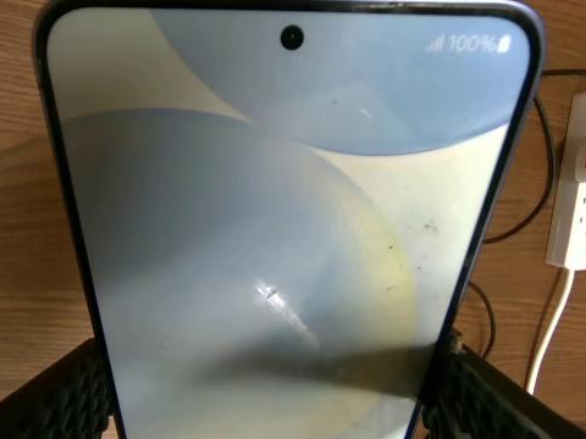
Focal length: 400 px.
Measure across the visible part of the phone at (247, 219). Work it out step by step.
Actual span ~ 7.5 cm
Opposite edges: (70, 219), (487, 219)
Span in pixels = 487 - 70 = 417 px
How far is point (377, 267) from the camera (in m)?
0.075
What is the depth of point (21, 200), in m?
0.298
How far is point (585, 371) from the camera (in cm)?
54.3
